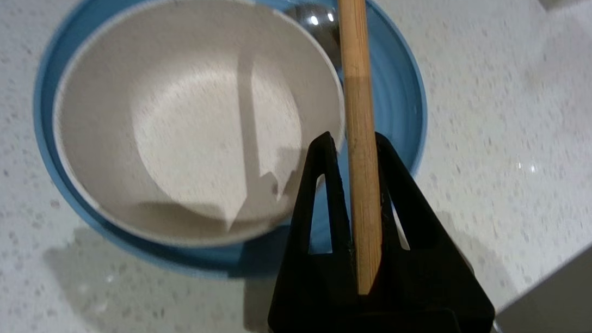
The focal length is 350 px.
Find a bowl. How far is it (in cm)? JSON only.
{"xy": [199, 97], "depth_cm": 19.9}
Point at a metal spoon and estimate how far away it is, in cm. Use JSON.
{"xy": [315, 16], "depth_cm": 21.6}
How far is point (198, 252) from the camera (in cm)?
16.5
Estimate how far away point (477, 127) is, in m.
0.242
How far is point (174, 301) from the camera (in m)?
0.169
